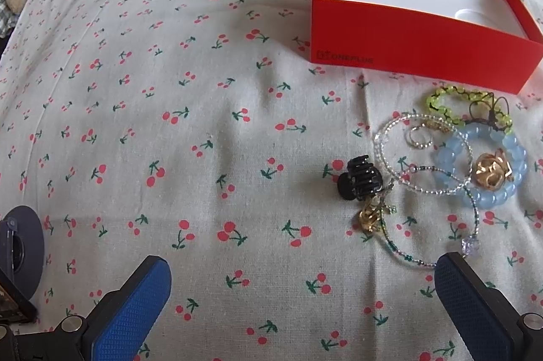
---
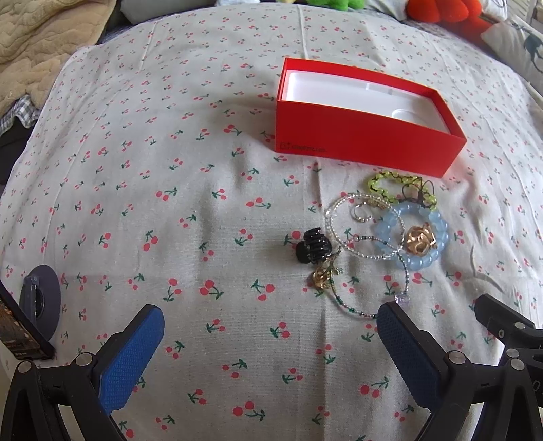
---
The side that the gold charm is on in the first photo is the right.
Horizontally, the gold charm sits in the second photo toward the right.
